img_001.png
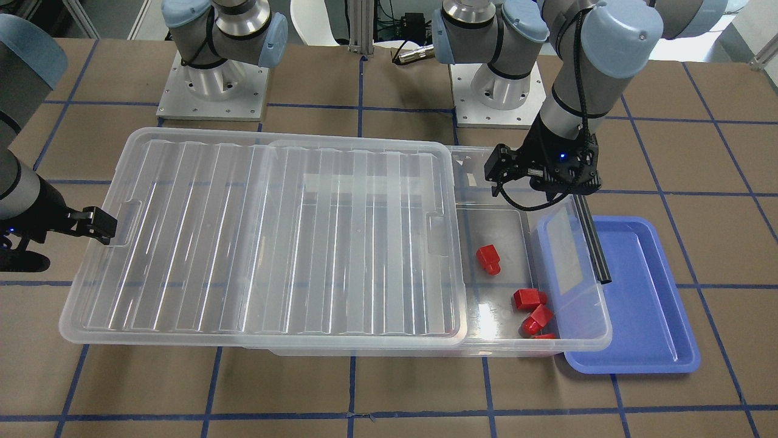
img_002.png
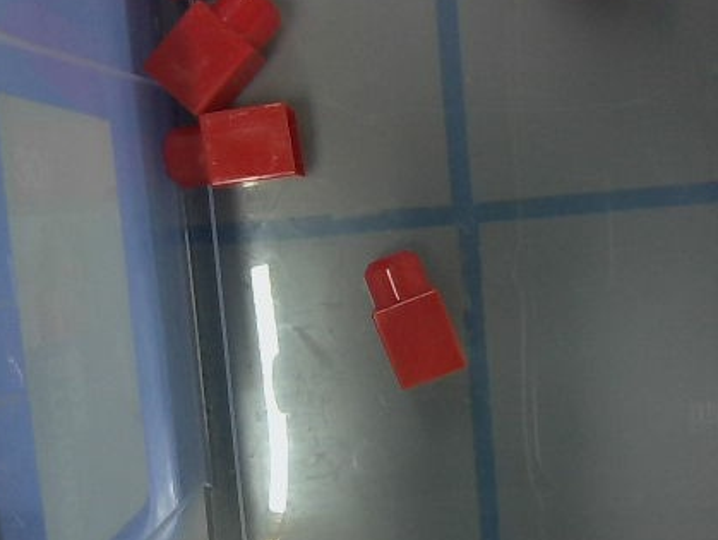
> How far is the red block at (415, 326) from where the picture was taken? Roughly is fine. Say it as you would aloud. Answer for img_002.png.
Thirty-five centimetres.
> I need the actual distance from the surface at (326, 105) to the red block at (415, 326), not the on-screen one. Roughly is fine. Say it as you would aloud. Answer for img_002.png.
Eleven centimetres.
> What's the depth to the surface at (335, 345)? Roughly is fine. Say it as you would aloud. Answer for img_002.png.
Thirty-nine centimetres.
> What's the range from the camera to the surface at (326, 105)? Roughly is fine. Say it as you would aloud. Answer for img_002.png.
Thirty-eight centimetres.
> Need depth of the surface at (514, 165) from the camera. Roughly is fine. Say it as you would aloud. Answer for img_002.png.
Thirty-eight centimetres.
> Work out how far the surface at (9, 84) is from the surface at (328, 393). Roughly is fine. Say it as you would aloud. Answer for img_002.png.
Twenty centimetres.
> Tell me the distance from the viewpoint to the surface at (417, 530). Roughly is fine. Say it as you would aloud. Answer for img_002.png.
Thirty-nine centimetres.
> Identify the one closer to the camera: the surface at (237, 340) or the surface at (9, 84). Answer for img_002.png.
The surface at (9, 84).
